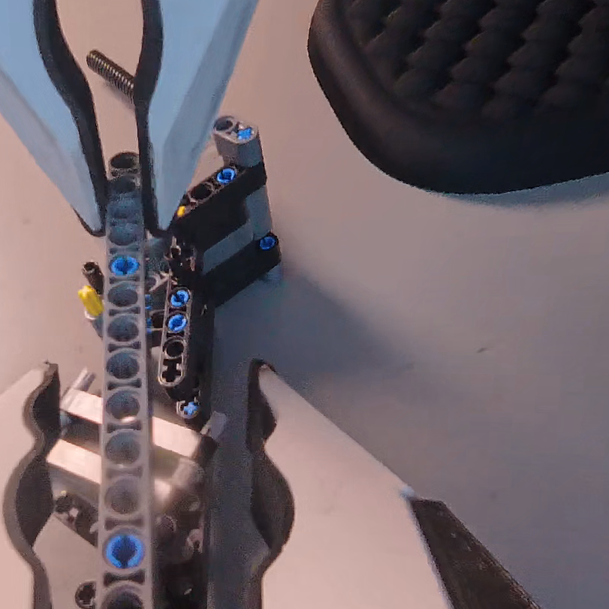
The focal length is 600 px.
How far away does pixel (55, 465) sit from the point where this was shot? Tell me briefly.

Pixel (55, 465) appears at a camera distance of 0.120 m.

Along the optical axis, what's the offset from pixel (61, 152) to pixel (410, 313)? Answer in a sentence.

Along the viewing axis, pixel (410, 313) lies beyond pixel (61, 152) by 0.105 m.

Which is at a greater distance from the camera, pixel (336, 109) or pixel (292, 493)? Tell me briefly.

For pixel (336, 109) versus pixel (292, 493), the deeper object is pixel (336, 109).

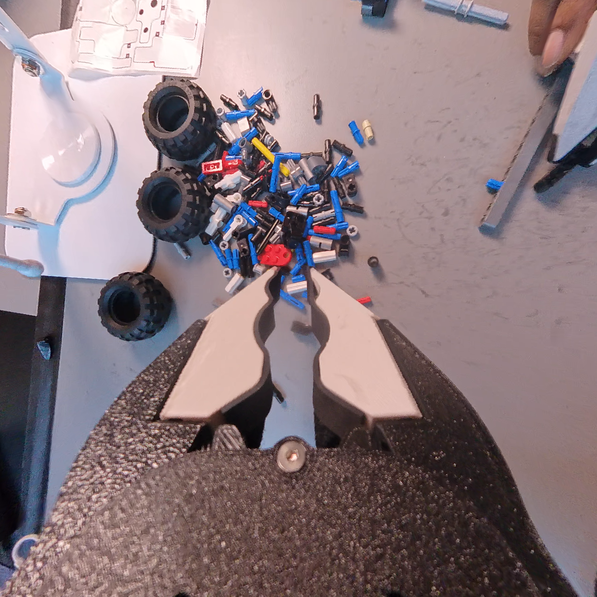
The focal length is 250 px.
How far away does pixel (268, 233) sit from the point where this was shot? Tell me briefly.

Pixel (268, 233) appears at a camera distance of 0.190 m.

Which is at a greater distance from the camera, pixel (521, 85) or pixel (175, 164)? Tell me briefly.

For pixel (521, 85) versus pixel (175, 164), the deeper object is pixel (175, 164).

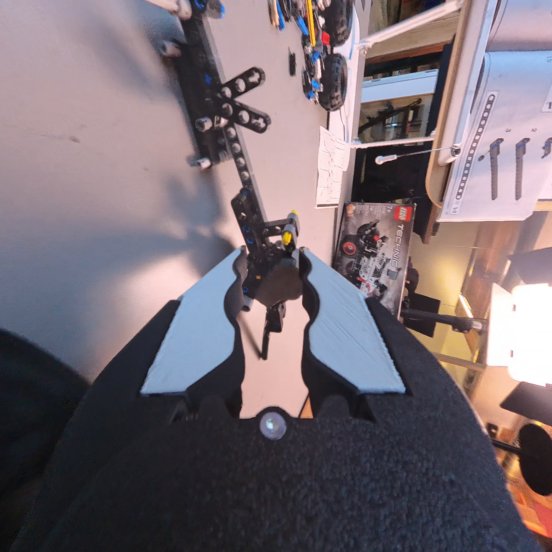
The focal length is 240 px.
How far away does pixel (280, 246) sit from the point where this was shot? Tell me briefly.

Pixel (280, 246) appears at a camera distance of 0.150 m.

Which is at a greater distance from the camera, pixel (89, 125) or pixel (534, 203)? Tell me briefly.

For pixel (89, 125) versus pixel (534, 203), the deeper object is pixel (534, 203).

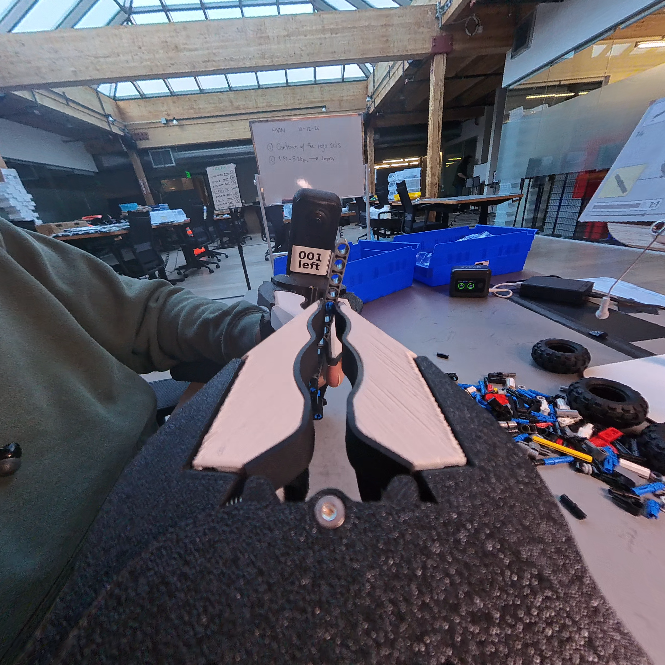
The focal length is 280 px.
How far away does pixel (350, 32) sit from the point where this was shot? Tell me briefly.

Pixel (350, 32) appears at a camera distance of 4.228 m.

Which is at a greater distance from the camera, pixel (247, 529) or pixel (528, 418)? Tell me briefly.

For pixel (247, 529) versus pixel (528, 418), the deeper object is pixel (528, 418).

